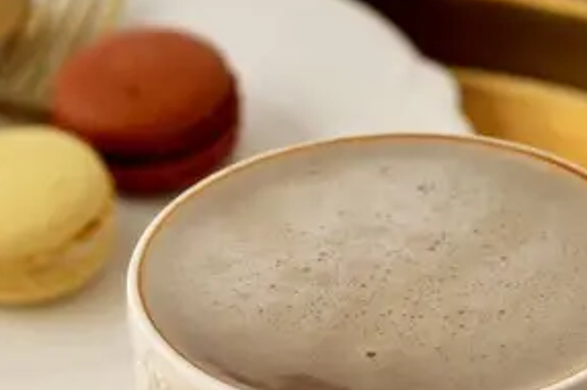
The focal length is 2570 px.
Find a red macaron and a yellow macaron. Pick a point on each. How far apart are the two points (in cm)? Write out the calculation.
Red macaron: at (150, 107), depth ≈ 61.2 cm
Yellow macaron: at (19, 216), depth ≈ 57.9 cm
Gap in the image plane ≈ 4.1 cm
Depth gap = 61.2 - 57.9 = 3.3 cm
Total distance = √(gap in the image plane² + depth gap²) = √(4.1² + 3.3²) = 5.3 cm
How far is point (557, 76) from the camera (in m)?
0.664
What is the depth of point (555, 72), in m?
0.665
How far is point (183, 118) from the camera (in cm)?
60.8
